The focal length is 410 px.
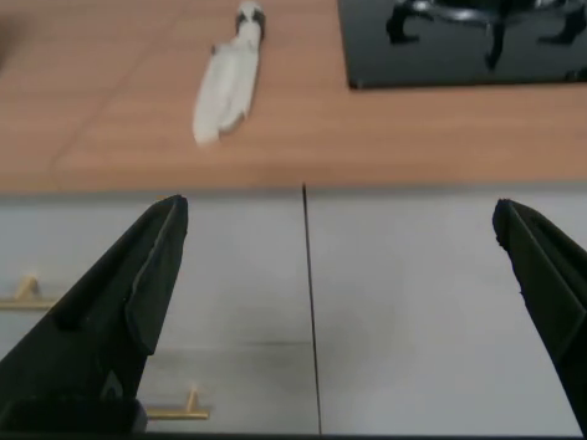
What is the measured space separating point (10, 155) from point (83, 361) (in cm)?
28.9

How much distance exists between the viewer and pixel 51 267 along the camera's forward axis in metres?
0.38

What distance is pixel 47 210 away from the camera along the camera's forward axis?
32.7 cm

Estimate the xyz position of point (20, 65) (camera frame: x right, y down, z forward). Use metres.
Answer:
(-0.245, -0.139, 0.375)

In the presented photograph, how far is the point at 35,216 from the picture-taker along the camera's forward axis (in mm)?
334

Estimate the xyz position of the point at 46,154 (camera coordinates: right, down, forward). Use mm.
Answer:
(-173, -46, 294)

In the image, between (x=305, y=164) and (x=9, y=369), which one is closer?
(x=9, y=369)

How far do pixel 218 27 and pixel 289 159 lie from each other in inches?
8.52

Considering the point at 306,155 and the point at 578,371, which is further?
the point at 306,155

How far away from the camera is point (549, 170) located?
0.25 m

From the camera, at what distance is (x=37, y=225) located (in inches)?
13.43

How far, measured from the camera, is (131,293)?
0.09 metres

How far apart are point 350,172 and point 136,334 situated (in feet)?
0.67

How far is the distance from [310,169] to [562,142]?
0.17 meters

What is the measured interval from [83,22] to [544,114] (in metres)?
0.42

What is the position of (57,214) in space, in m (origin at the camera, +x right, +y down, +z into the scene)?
(-0.187, -0.005, 0.331)

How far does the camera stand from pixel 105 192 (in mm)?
311

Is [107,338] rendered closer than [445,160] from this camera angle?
Yes

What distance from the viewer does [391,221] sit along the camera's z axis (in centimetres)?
30.9

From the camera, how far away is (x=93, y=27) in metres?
0.41

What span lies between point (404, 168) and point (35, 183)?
0.25 meters
